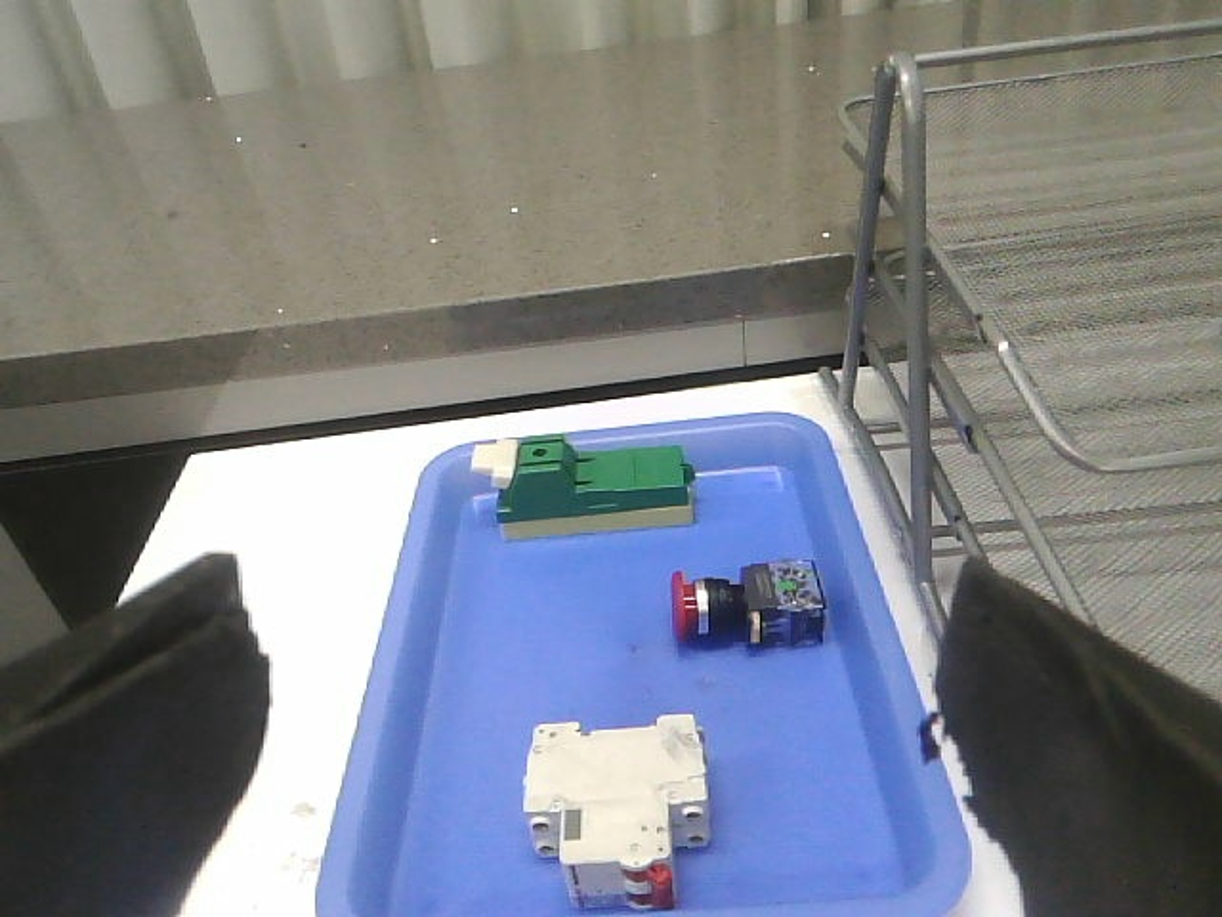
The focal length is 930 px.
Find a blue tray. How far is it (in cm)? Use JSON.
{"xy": [506, 635], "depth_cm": 51.0}
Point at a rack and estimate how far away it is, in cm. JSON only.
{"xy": [1054, 199], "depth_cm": 52.1}
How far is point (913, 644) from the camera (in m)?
0.476
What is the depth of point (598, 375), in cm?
68.7
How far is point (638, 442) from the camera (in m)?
0.593
